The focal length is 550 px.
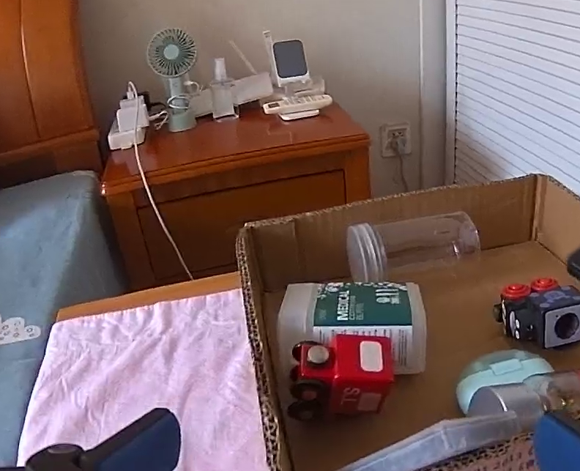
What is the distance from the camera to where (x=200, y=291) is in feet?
1.483

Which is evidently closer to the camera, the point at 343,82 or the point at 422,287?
the point at 422,287

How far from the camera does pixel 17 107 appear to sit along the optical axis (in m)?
0.972

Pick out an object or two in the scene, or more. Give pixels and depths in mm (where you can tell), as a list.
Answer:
- pink cloth (129, 379): 366 mm
- green label (353, 316): 297 mm
- red toy train (342, 387): 258 mm
- black cube toy (544, 317): 294 mm
- clear jar (411, 247)
- wooden nightstand (233, 174): 927 mm

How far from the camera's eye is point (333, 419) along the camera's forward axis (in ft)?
0.951

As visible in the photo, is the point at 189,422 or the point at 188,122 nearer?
the point at 189,422

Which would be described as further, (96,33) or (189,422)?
(96,33)

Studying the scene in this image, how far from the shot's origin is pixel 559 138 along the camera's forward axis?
0.904 meters

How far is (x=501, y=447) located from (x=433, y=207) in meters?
0.252

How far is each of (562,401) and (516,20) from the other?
95.2cm

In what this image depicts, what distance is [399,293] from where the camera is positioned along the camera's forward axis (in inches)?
12.47

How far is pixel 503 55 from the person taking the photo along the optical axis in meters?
1.032

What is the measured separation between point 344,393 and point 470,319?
5.36 inches

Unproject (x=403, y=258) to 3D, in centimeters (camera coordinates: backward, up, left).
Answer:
(-38.5, -1.6, -8.1)

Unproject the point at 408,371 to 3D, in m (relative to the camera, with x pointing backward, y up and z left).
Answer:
(-0.296, -0.076, -0.066)

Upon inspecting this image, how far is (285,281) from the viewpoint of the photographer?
0.416m

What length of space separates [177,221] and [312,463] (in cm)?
71.8

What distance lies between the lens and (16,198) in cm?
94.0
